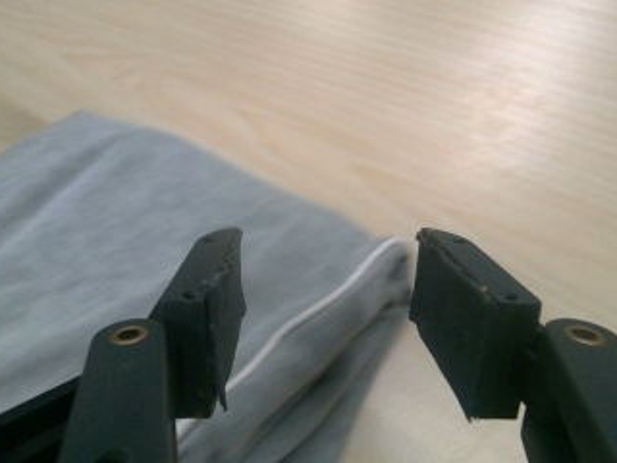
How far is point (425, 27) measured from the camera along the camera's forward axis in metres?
0.30

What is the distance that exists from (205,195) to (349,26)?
187mm

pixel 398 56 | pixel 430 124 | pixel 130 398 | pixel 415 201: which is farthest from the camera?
pixel 398 56

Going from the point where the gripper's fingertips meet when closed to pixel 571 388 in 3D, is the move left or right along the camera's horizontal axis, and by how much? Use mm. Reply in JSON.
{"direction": "right", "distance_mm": 31}

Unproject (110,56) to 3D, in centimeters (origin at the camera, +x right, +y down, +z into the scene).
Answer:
(-14.5, -12.8, 30.0)

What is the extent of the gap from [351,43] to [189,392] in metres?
0.28

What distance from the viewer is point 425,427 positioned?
153mm

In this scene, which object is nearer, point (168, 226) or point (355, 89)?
point (168, 226)

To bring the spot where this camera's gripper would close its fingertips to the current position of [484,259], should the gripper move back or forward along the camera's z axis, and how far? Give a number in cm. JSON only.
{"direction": "back", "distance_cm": 2.6}

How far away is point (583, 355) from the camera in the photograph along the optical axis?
6.2 cm

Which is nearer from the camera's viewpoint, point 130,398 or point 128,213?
point 130,398

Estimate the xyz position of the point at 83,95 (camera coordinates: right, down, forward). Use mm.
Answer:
(-152, -92, 275)

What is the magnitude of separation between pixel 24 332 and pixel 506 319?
18.3 centimetres

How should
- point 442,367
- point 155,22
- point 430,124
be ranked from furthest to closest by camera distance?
point 155,22, point 430,124, point 442,367

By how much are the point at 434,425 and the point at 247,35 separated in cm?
28.1

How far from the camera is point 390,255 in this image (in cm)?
17.4

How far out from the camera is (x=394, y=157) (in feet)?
0.76

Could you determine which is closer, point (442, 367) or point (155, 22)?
point (442, 367)

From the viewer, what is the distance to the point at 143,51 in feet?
0.99

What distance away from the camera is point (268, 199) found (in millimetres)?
207

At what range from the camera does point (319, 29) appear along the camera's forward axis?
0.31 metres

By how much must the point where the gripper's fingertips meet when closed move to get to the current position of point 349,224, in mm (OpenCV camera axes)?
(15, -10, 86)

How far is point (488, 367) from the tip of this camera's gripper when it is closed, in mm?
50

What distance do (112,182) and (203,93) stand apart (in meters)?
0.09

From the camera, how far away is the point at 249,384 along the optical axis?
146 millimetres

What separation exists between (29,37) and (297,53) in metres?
0.22

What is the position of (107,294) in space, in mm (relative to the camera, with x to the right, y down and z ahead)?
(-88, 27, 179)
